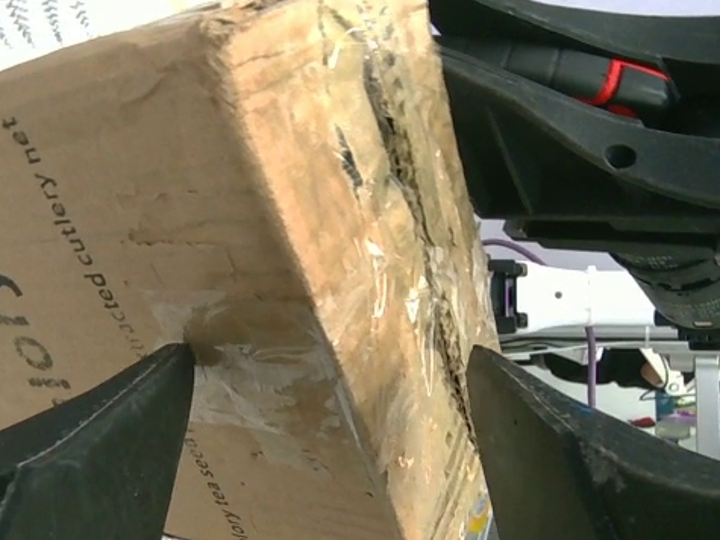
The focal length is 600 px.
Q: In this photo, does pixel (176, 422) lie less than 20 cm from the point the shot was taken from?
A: Yes.
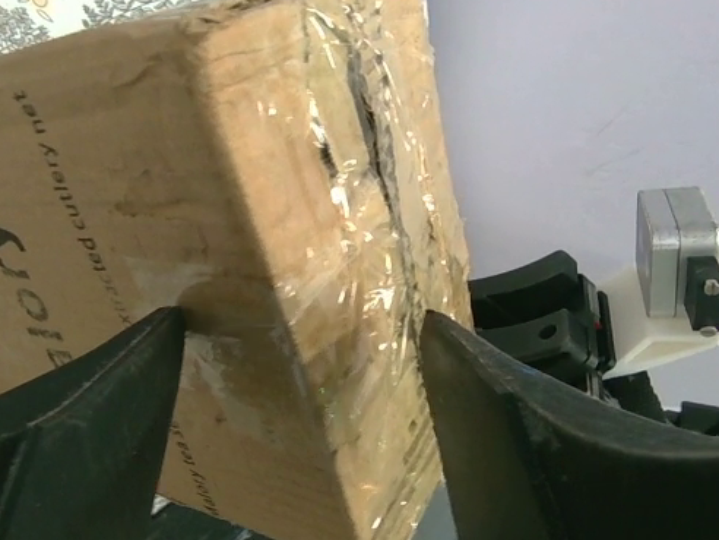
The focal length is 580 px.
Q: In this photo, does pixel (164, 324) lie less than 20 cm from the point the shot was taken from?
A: Yes.
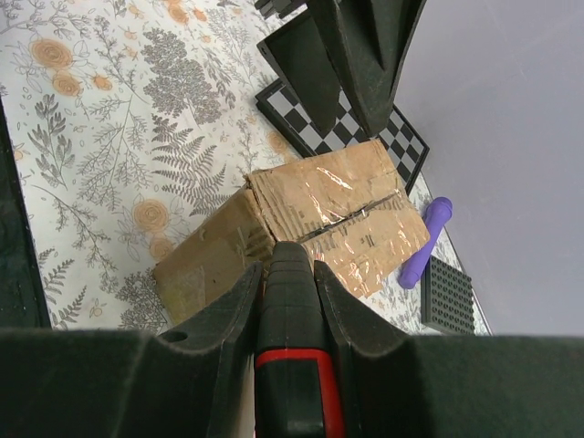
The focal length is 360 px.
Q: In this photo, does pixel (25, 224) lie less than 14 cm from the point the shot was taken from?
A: No.
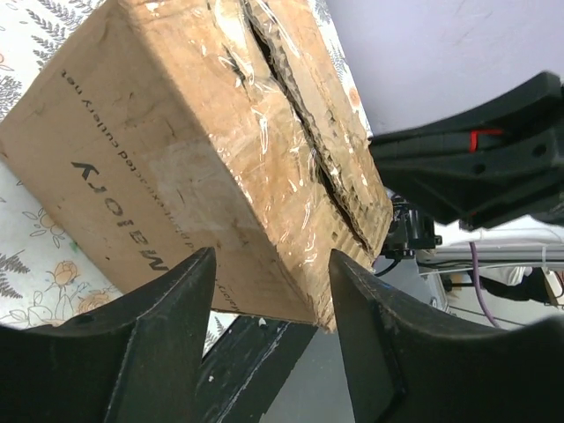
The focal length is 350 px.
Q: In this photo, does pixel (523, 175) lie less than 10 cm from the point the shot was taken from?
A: No.
